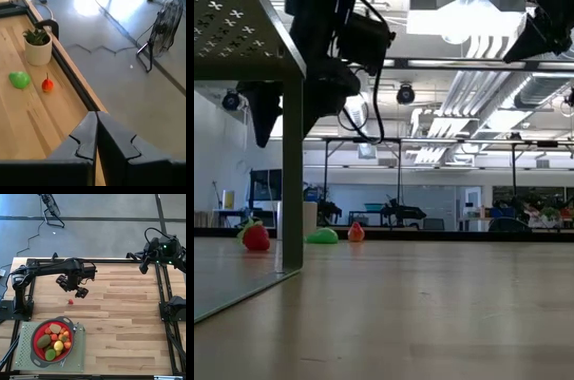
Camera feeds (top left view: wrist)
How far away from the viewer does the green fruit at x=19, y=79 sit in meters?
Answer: Roughly 0.501 meters.
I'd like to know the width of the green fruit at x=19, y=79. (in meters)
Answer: Roughly 0.054 meters.
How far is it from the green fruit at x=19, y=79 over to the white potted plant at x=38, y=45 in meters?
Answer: Roughly 0.110 meters.
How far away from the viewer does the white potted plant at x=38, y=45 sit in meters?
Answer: Roughly 0.532 meters.
